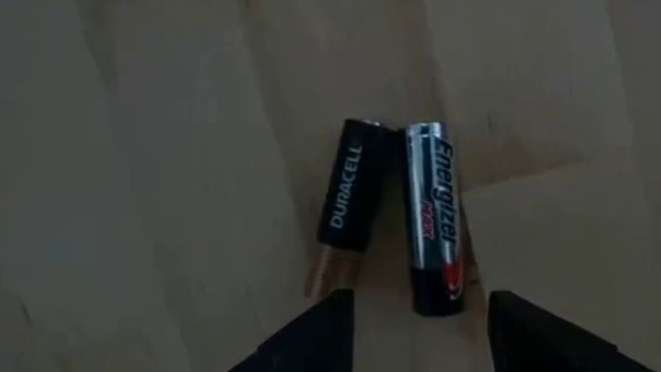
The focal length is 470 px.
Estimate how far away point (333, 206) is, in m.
0.12
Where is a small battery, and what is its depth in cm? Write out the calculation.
Pixel: (431, 191)
Endpoints: (425, 122), (441, 316)
Size in the image = √((441 − 425)² + (316 − 122)²) = 195 px
Real size ≈ 4.6 cm
Depth = focal length × real size / size in the image = 470 × 4.6 / 195 = 11.1 cm
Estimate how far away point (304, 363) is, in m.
0.07
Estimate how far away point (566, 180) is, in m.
0.12
